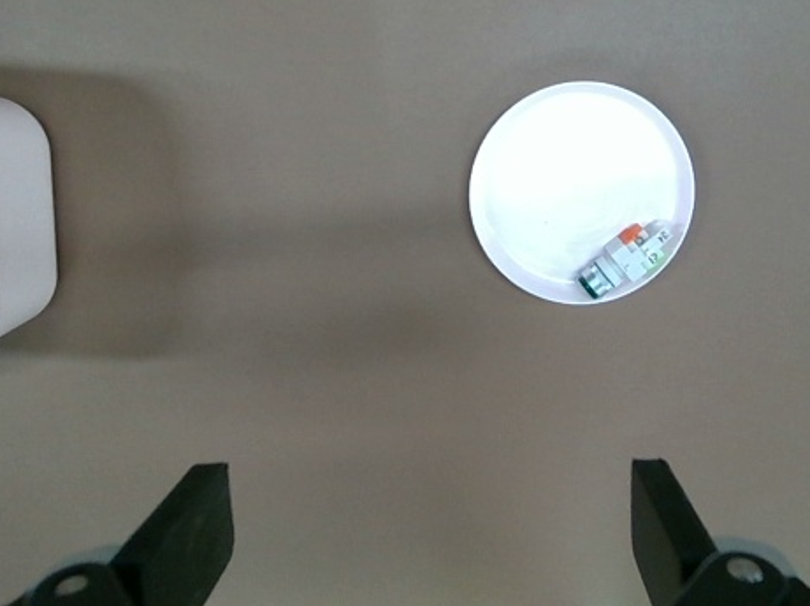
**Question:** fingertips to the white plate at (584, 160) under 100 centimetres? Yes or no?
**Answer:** yes

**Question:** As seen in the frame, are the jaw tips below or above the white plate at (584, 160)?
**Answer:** below

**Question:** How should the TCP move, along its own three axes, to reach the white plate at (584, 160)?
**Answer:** right: 10.4 centimetres; up: 6.7 centimetres; forward: 41.3 centimetres

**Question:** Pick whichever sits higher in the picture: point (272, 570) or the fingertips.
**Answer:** the fingertips

